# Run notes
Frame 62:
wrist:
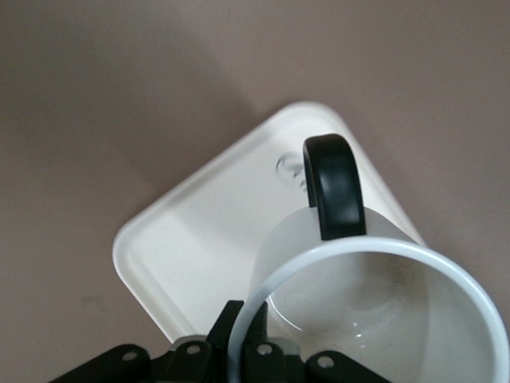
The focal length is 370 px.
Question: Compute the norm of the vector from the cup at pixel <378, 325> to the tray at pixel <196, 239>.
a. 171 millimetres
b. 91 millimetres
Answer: a

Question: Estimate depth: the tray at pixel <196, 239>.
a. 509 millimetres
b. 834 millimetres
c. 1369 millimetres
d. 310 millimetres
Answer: d

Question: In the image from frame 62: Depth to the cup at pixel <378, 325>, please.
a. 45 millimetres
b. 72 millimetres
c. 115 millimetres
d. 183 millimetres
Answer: d

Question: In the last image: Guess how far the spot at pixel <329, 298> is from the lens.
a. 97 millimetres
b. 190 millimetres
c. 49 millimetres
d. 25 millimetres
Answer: b

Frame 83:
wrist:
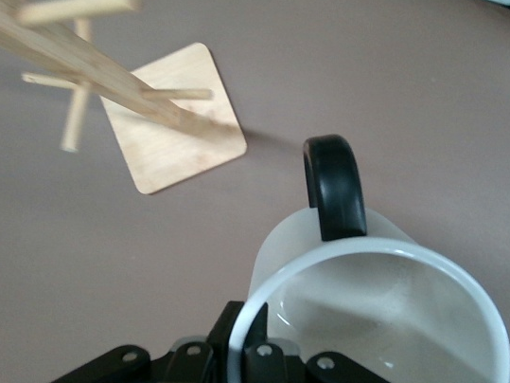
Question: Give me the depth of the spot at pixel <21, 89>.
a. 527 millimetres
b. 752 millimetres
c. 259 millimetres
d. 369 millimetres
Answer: a

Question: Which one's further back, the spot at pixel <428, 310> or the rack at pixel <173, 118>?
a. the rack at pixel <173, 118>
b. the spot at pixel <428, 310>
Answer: a

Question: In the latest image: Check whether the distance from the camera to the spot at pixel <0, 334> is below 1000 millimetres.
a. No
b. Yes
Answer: b

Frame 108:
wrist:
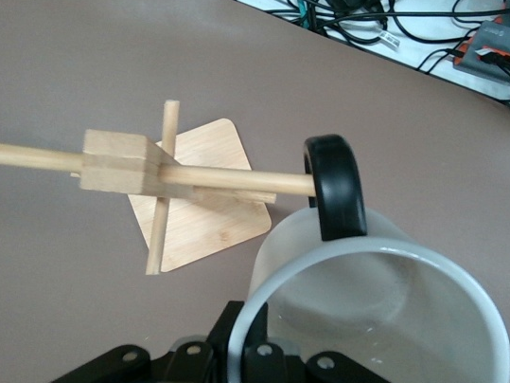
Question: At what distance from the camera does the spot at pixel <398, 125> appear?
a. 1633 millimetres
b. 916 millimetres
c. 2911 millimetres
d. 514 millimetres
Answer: d

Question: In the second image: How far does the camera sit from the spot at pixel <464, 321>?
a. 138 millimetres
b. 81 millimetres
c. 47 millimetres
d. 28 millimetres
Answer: a

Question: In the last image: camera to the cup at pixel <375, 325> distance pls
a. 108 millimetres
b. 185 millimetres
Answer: b

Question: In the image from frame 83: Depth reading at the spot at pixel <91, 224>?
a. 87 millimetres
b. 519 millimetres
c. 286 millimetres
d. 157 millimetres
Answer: b

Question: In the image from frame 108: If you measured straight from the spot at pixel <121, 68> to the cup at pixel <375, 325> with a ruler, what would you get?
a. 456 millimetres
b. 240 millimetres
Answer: a

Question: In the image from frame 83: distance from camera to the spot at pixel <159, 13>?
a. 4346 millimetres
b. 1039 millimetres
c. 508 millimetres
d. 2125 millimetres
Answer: c

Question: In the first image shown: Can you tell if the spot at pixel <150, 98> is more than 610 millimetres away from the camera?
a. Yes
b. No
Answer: b

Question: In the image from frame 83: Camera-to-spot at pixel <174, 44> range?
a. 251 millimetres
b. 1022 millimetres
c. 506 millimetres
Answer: c

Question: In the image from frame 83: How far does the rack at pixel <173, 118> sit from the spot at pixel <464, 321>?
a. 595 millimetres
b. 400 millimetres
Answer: b

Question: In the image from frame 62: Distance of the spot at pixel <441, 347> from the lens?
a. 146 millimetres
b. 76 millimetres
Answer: a

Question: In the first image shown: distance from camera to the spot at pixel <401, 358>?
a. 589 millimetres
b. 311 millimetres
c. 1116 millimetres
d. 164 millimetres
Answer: d

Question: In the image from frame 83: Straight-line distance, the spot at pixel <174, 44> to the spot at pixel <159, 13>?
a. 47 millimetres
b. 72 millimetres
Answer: a

